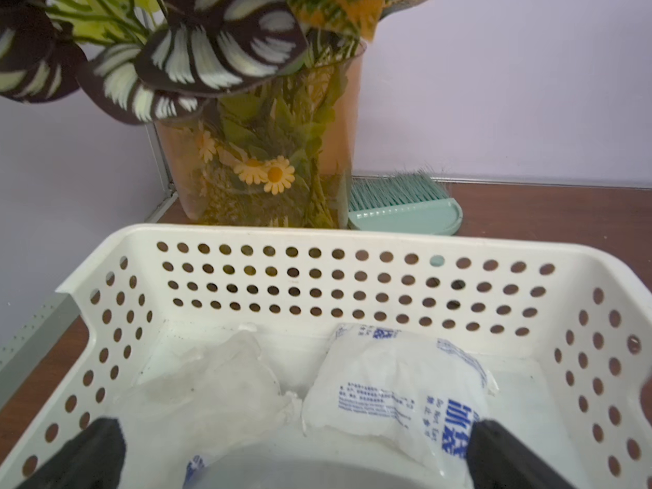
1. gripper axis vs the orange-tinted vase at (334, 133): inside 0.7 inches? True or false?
False.
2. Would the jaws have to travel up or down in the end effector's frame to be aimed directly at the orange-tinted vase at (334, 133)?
Up.
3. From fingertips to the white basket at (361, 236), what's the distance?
5.6 inches.
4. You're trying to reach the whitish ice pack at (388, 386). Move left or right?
Right.
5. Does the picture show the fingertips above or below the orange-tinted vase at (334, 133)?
Below.
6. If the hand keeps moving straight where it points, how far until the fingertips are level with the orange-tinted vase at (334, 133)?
7.7 inches.
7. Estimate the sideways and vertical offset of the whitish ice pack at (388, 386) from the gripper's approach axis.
Right 2.1 inches, down 3.0 inches.
